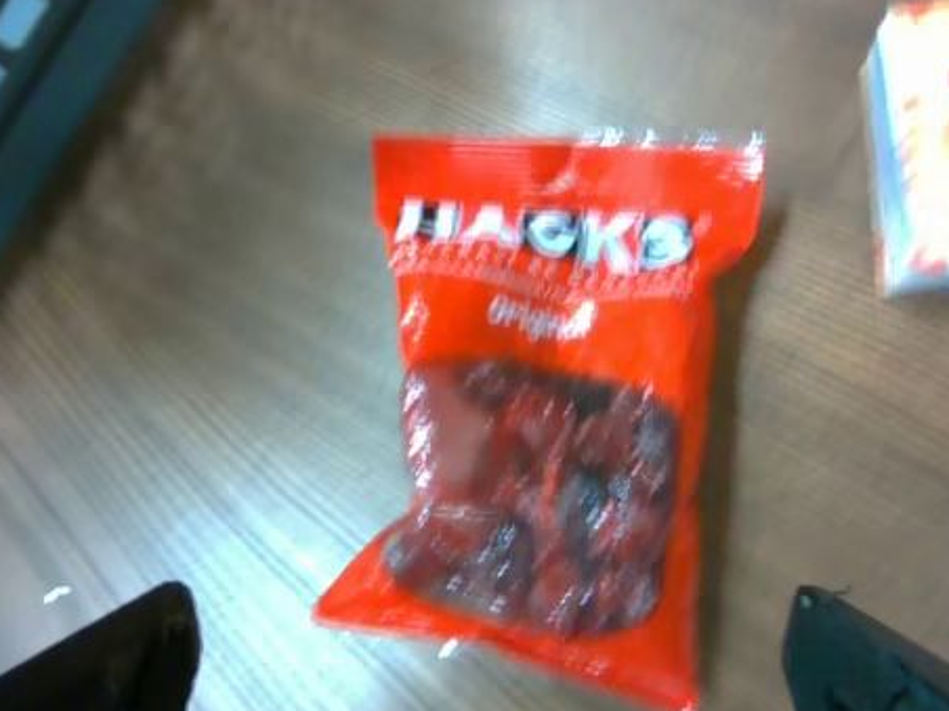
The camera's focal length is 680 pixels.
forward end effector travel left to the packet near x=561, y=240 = 5 in.
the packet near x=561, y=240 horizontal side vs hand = Right.
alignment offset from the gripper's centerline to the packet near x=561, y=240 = Right by 1 in and up by 1 in.
